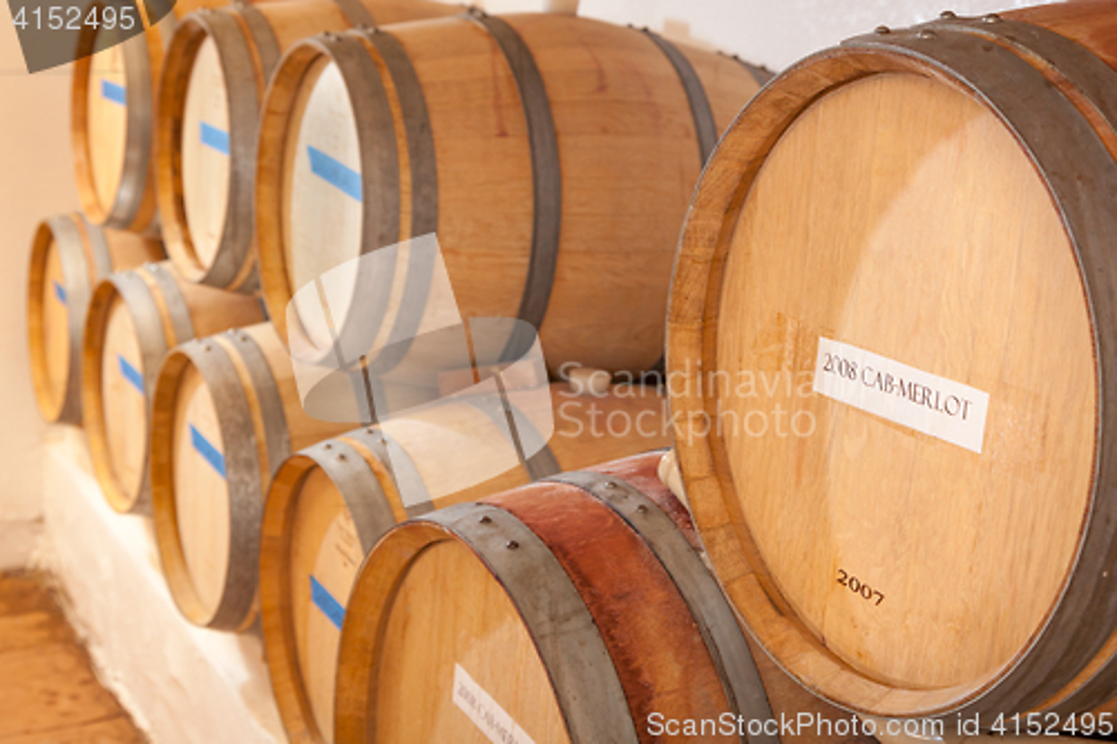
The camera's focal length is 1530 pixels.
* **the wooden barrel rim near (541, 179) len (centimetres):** 58.1
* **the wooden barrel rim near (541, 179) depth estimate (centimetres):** 273.7
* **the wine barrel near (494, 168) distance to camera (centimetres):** 271.8
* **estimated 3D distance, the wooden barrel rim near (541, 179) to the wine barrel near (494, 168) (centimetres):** 8.7
